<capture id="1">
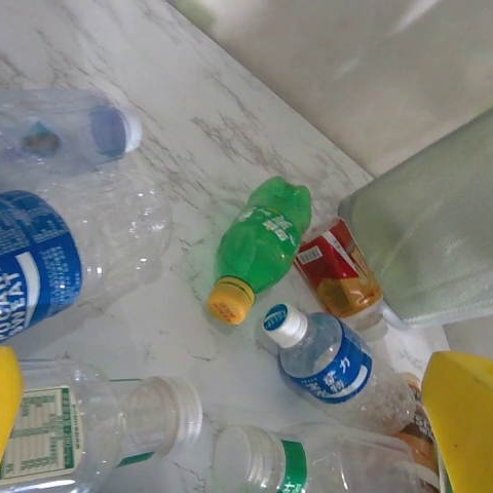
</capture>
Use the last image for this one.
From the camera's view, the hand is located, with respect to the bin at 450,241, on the left.
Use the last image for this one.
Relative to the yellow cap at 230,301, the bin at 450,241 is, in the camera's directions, 24.6 cm right, 4.2 cm up and 15.7 cm forward.
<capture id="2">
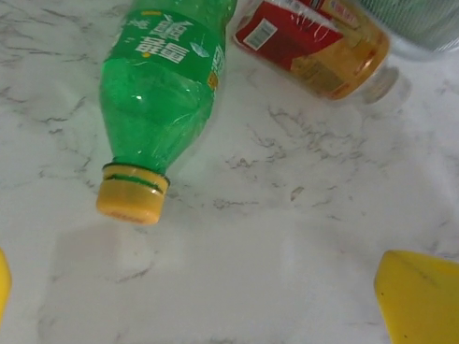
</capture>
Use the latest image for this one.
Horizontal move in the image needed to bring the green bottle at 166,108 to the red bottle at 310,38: right.
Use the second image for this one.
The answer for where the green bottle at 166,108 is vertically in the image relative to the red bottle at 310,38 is down.
